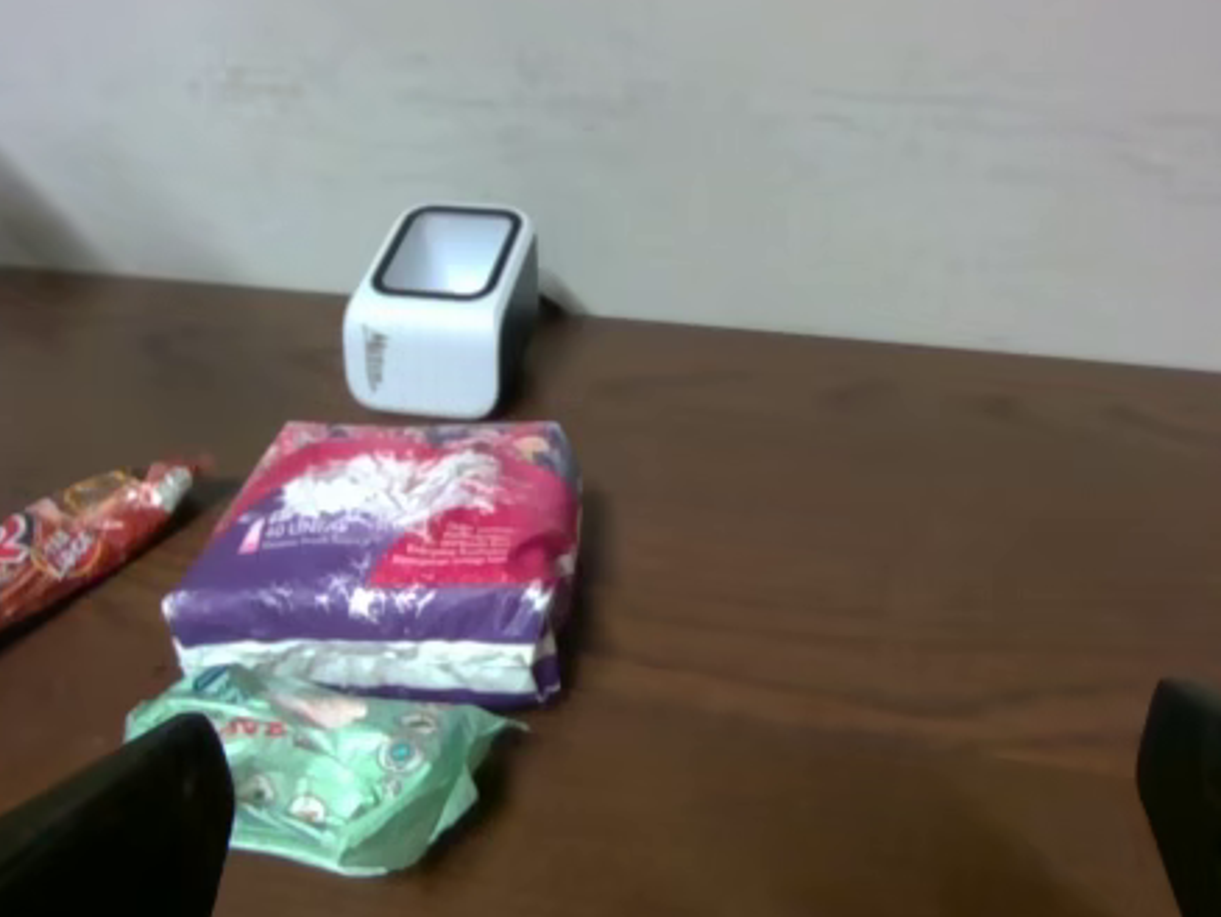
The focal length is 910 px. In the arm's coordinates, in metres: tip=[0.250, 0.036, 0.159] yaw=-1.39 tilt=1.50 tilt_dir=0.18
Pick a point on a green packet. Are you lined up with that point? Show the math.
Green packet: at (352, 765)
Going straight down, the gripper lands: below the image
Offset right in the image ~ -0.086 m
Offset up in the image ~ 0.113 m
Image right, in the arm's axes = (cos(yaw), sin(yaw)) = (cos(-1.39), sin(-1.39)) = (0.180, -0.984)
Image up, in the arm's axes = (-sin(yaw), cos(yaw)) = (0.984, 0.180)
Move = offset right * image right + offset up * image up = -0.086 * (0.180, -0.984) + 0.113 * (0.984, 0.180) = (0.096, 0.105) m
New position = tip + move = (0.250, 0.036) + (0.096, 0.105) = (0.346, 0.141) m
Distance to move = sqrt(0.096**2 + 0.105**2) = 0.142 m
Lined up (within 0.02 m)? 0.142 >= 0.02, so no
